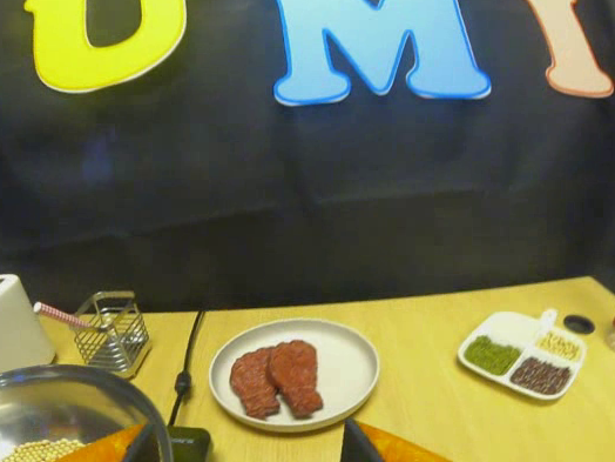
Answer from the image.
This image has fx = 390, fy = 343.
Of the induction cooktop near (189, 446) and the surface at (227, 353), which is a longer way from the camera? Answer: The surface at (227, 353), by depth.
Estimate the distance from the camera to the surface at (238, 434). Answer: 34.8 cm.
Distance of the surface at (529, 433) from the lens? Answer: It's 29.7 cm away.
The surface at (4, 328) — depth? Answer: Estimated at 35.3 cm.
